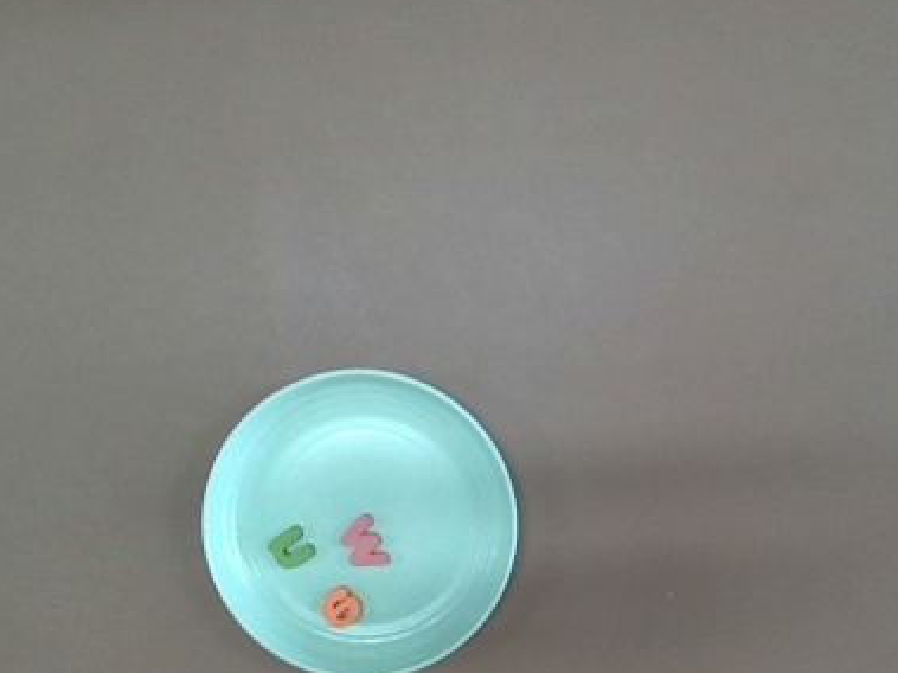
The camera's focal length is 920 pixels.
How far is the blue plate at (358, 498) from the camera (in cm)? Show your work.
Actual span ≈ 19.6 cm
Opposite edges: (204, 524), (515, 524)
Span in pixels = 515 - 204 = 311 px
Distance from the camera = focal length · actual span / span in pixels = 920 · 19.6 / 311 = 58.0 cm
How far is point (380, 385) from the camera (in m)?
0.580
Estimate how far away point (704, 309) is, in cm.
59.4
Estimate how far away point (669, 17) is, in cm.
57.9
